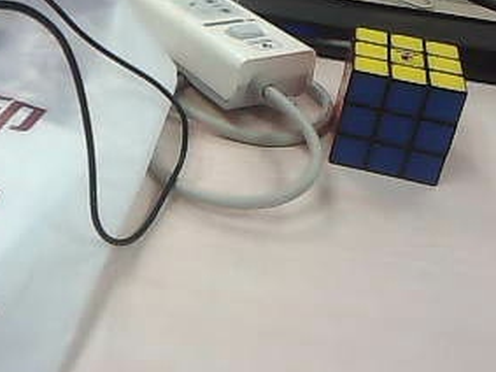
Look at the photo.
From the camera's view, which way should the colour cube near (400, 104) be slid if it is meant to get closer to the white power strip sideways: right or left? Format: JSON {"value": "left"}
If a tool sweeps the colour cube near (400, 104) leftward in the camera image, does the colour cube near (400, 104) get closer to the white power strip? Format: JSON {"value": "yes"}
